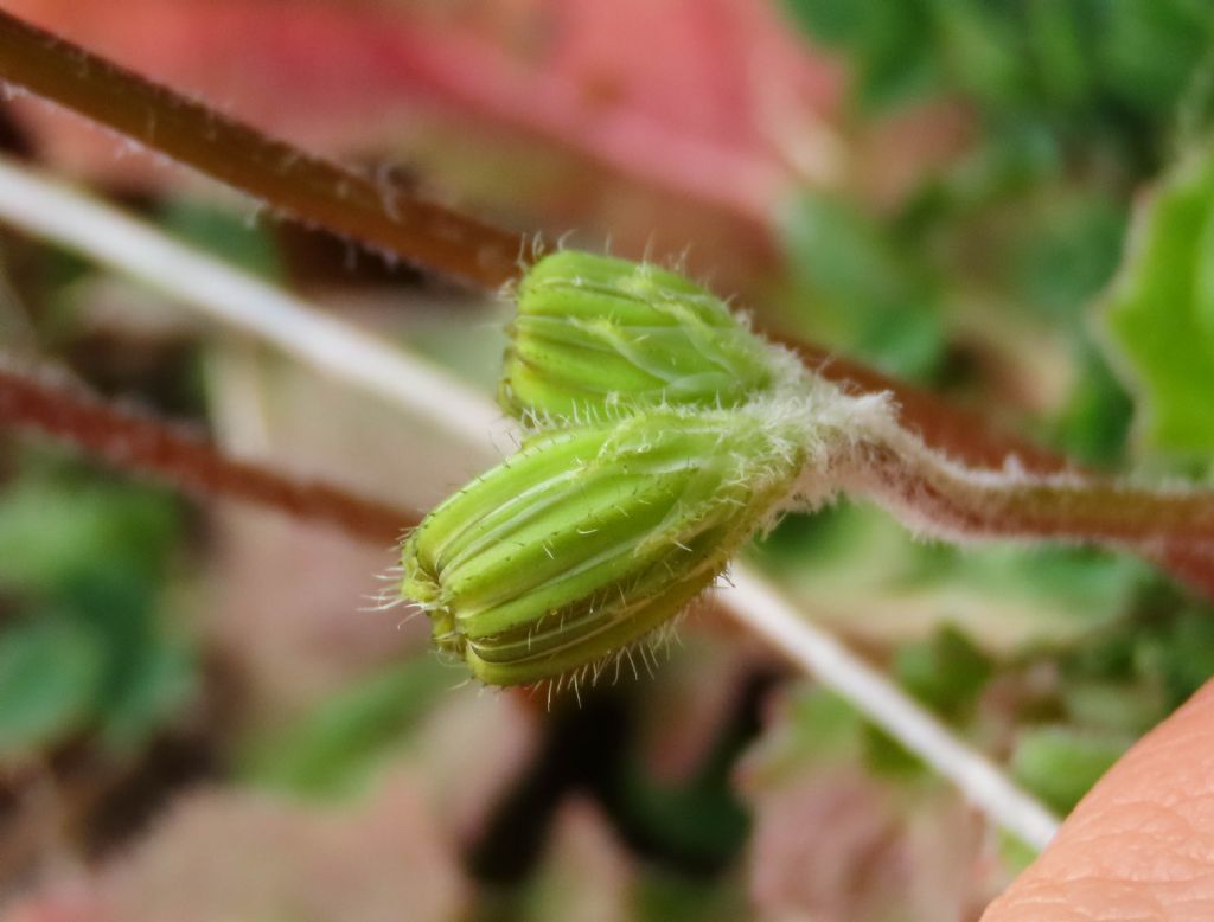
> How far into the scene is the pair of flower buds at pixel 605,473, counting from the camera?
53 mm
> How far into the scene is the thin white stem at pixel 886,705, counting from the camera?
76 mm
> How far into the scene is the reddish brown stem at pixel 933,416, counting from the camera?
68 mm
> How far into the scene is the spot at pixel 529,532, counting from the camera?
53 mm
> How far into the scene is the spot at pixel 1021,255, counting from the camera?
93 mm
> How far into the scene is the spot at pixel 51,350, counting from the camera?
113 mm
